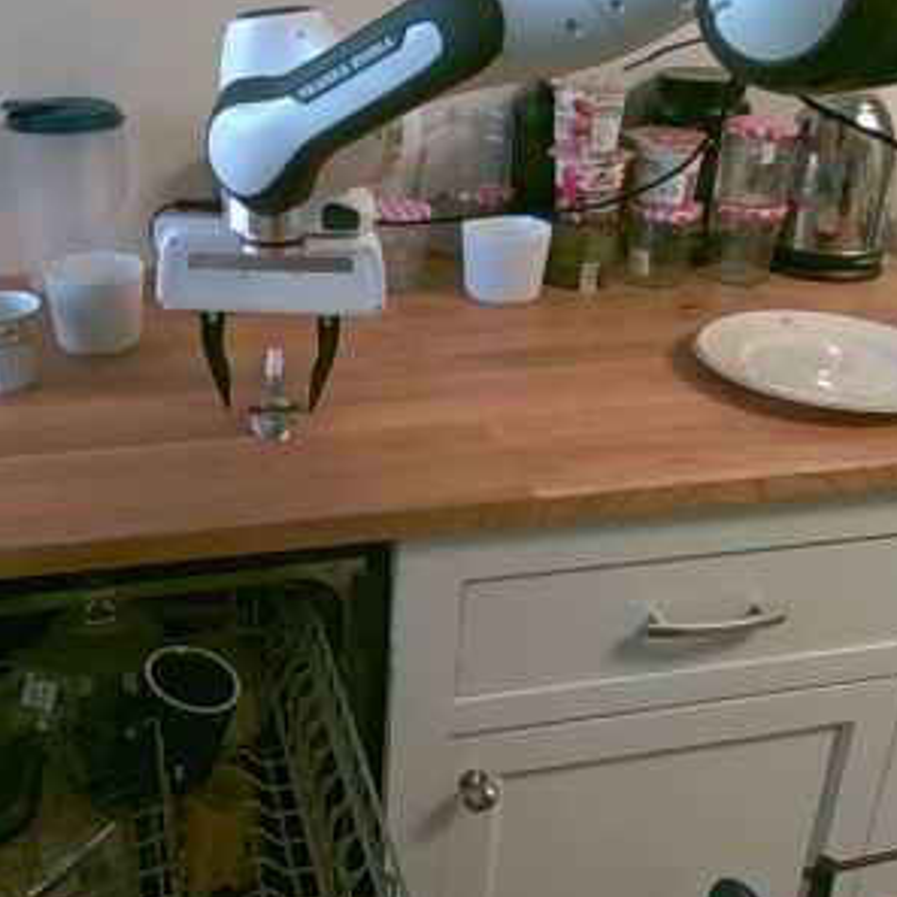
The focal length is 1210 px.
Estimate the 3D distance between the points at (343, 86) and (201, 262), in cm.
28.7
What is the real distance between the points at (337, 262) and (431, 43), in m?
0.305
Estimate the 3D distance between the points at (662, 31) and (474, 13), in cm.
11.2
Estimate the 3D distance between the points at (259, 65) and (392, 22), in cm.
20.1
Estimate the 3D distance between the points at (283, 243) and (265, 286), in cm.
4.6
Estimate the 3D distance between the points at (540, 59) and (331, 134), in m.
0.145
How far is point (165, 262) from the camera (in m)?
1.044
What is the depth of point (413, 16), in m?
0.752
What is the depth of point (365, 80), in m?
0.783
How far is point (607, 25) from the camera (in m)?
0.721
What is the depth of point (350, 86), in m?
0.791
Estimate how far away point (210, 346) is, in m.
1.084
